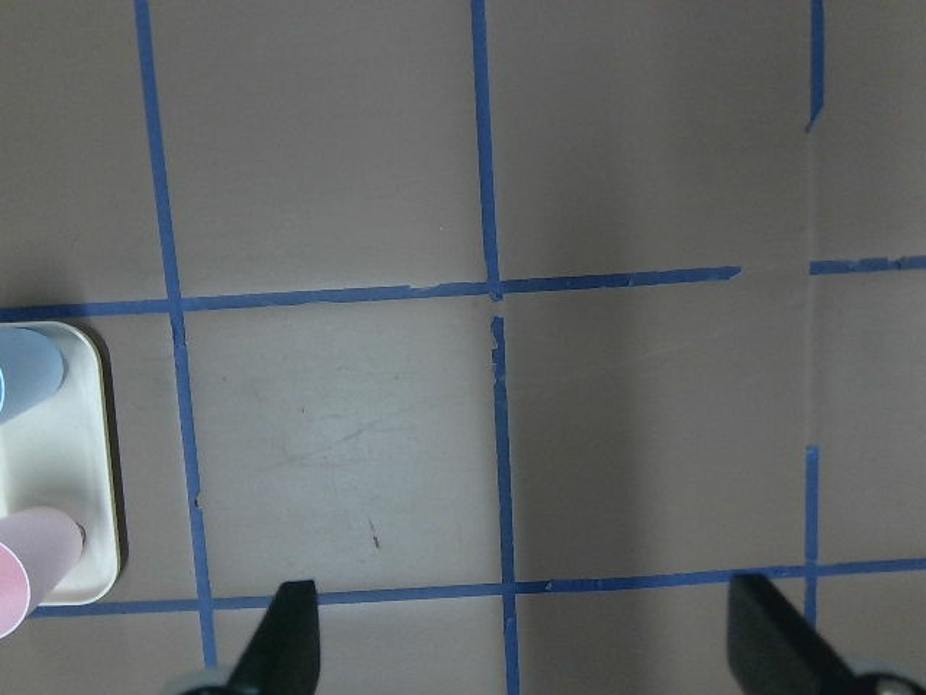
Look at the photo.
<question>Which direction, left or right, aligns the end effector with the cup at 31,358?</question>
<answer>left</answer>
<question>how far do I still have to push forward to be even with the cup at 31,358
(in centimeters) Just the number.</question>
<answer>30.2</answer>
